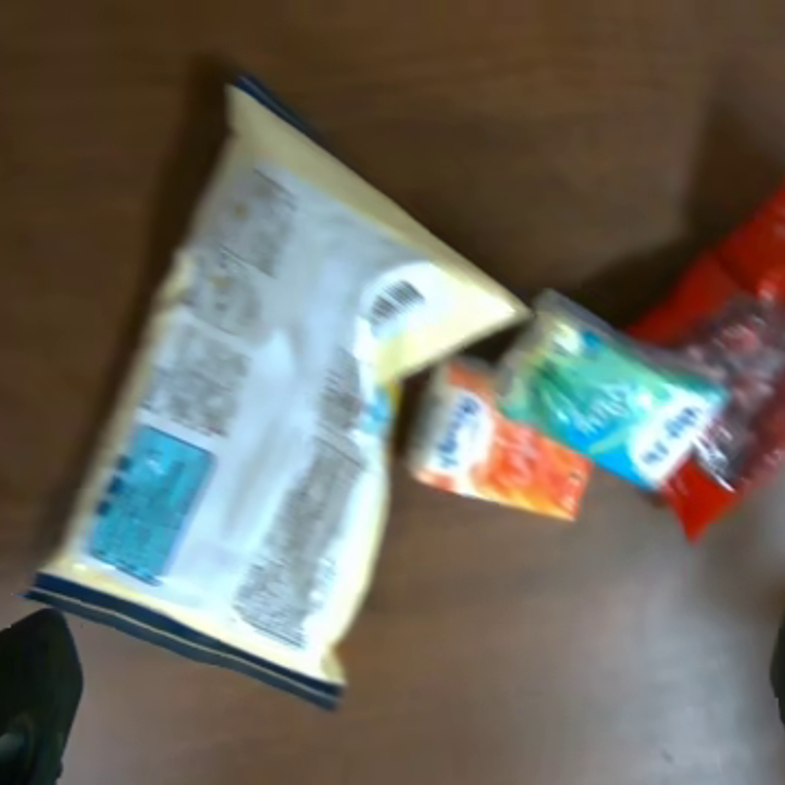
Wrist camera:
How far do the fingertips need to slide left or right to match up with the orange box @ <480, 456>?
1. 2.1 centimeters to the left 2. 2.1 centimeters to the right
2.
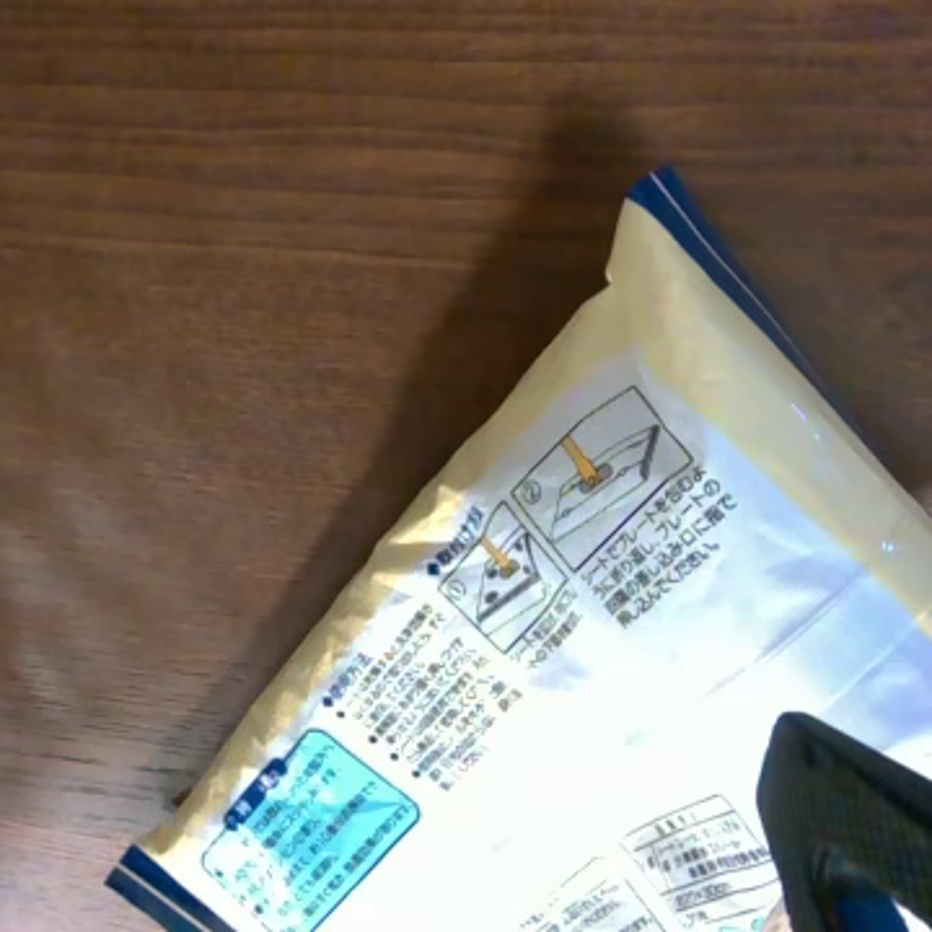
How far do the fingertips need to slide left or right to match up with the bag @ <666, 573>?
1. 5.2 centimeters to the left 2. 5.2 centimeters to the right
2.
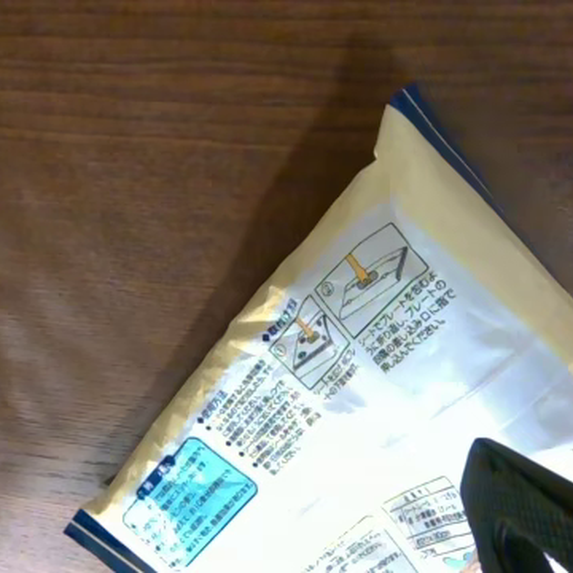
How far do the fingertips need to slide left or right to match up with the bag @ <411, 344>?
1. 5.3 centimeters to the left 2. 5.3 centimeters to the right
2.
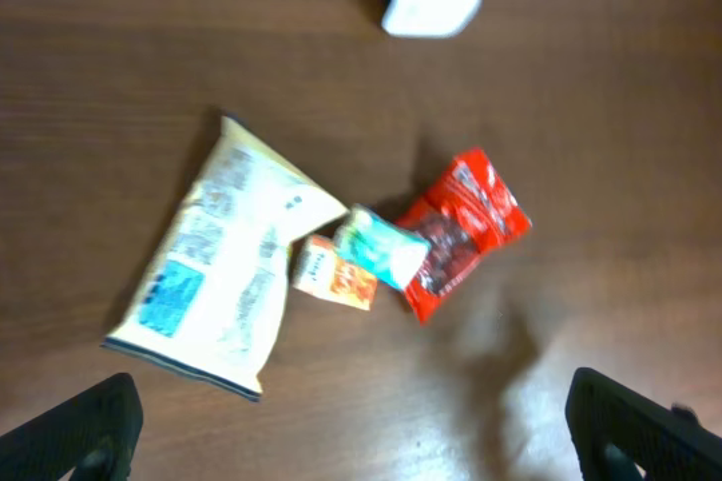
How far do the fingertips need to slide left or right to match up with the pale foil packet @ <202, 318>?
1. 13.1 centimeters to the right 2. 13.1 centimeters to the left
2.
